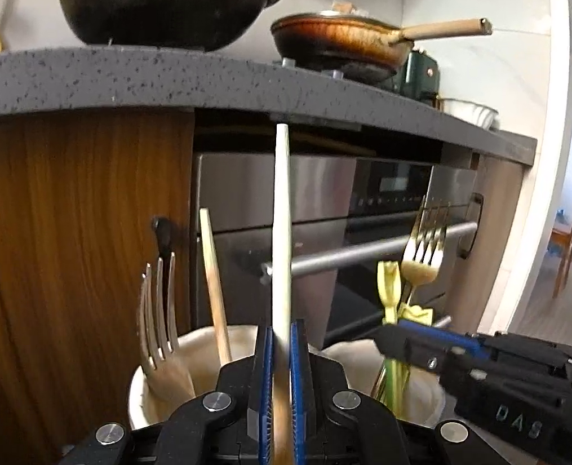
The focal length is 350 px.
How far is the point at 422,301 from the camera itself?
0.661 metres

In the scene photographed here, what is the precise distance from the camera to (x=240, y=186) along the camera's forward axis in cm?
32.3

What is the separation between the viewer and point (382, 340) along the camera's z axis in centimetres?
17.4

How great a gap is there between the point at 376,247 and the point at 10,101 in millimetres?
399

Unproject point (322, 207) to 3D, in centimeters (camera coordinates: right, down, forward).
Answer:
(4.2, -2.9, 39.8)

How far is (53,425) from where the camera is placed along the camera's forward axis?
0.860 ft

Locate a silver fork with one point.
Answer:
(156,327)

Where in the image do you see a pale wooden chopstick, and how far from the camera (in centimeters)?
(281, 213), 16.0 centimeters

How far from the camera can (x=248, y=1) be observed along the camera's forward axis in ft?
1.440

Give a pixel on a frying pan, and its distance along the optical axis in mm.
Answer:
(339, 40), 580 mm

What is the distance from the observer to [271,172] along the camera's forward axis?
34.0cm

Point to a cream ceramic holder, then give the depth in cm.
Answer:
(148, 394), 11.0 cm

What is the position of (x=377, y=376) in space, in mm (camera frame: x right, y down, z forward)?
(57, 88, 197)

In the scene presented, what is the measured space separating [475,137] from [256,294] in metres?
0.469

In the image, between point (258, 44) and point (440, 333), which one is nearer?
point (440, 333)

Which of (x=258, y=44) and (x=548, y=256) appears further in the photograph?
(x=548, y=256)

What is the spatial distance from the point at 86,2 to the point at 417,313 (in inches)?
20.53

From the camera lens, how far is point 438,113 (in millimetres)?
437

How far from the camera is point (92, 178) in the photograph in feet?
0.775

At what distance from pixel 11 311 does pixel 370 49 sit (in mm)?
684

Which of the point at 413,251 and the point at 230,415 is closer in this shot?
the point at 230,415

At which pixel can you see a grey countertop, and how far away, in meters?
(57, 79), 0.174 meters

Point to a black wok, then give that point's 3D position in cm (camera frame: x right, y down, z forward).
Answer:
(169, 6), at (-15.2, -30.2, 37.2)
